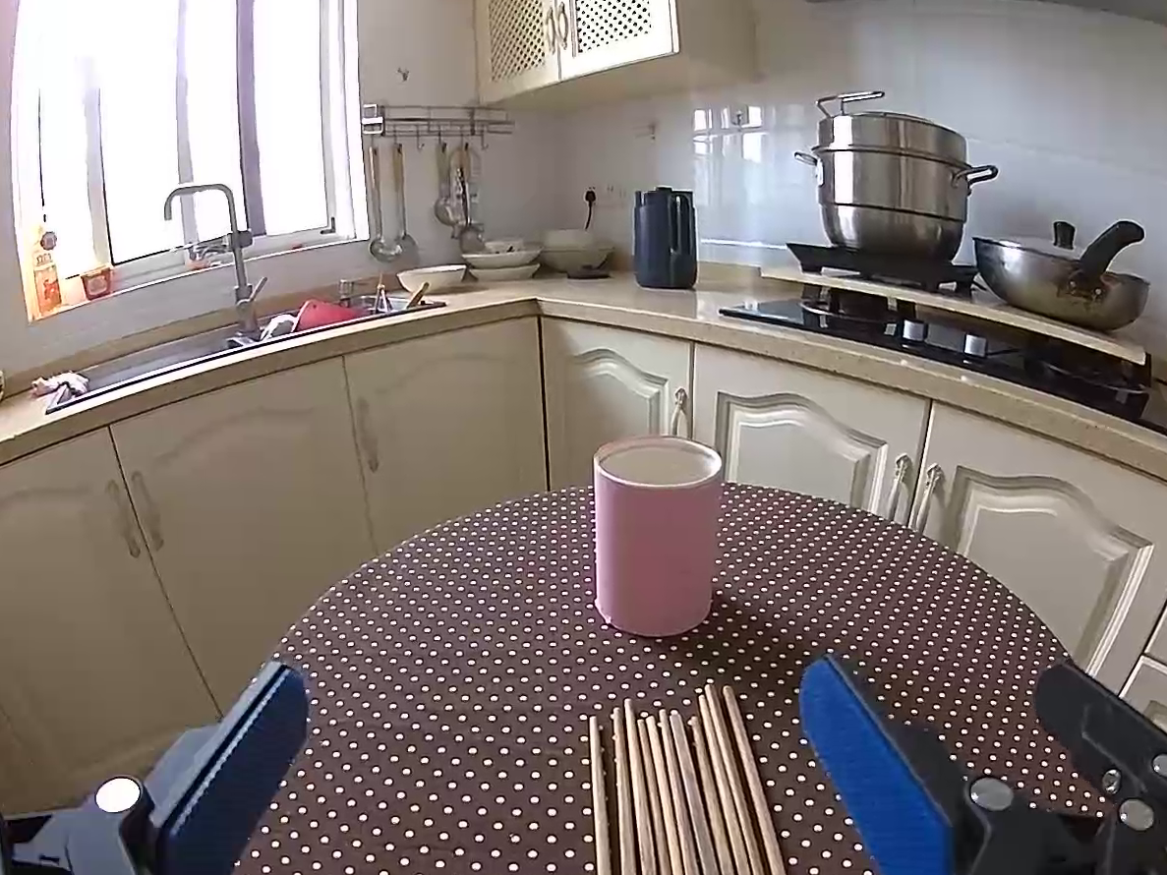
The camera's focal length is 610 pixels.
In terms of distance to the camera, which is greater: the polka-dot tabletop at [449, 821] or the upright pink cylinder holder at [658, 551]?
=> The upright pink cylinder holder.
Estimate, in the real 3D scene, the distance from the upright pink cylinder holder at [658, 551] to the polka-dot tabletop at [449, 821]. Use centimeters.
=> 20.0 centimeters.
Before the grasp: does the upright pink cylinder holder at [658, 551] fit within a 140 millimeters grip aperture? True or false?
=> True.
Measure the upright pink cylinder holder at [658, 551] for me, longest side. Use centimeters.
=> 13.8 centimeters.
